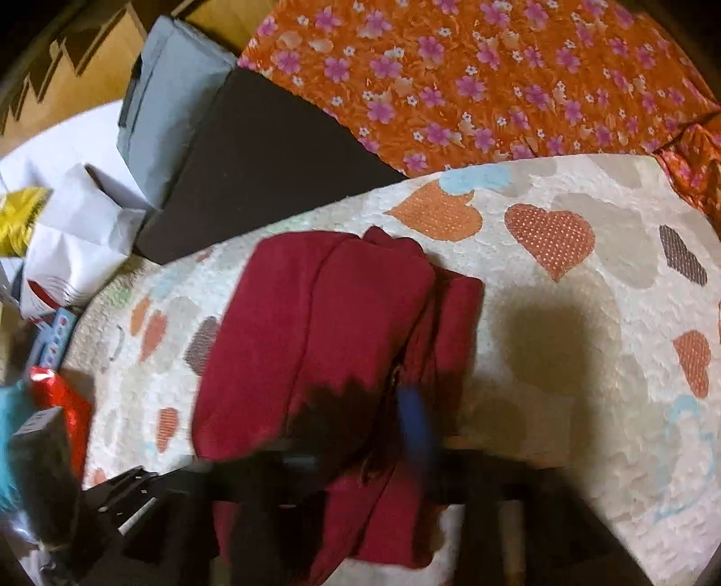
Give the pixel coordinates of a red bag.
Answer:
(63,400)

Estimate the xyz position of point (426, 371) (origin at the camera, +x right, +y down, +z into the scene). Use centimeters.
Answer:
(3.7, 3.2, 15.9)

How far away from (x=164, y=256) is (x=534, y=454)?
0.73 meters

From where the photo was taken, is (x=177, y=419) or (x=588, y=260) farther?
(x=177, y=419)

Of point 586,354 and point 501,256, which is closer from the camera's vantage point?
point 586,354

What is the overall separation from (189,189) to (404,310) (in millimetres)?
468

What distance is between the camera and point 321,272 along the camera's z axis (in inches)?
6.91

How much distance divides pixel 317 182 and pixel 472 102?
23.6 centimetres

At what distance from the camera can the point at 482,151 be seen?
0.29 metres

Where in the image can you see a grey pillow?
[166,103]

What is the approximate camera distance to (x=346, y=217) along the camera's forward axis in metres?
0.33

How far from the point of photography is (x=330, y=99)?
26.0 centimetres

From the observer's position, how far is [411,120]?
273 millimetres

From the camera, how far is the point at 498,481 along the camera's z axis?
0.205ft

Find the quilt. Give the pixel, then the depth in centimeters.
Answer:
[586,316], 15.8 centimeters

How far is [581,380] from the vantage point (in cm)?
14.2

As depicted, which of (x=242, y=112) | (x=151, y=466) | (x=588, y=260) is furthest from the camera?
(x=242, y=112)

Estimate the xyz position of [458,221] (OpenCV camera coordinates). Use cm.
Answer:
(9.4, -9.4, 25.2)

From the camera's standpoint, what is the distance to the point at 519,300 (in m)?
0.19

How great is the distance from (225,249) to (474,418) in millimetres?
433
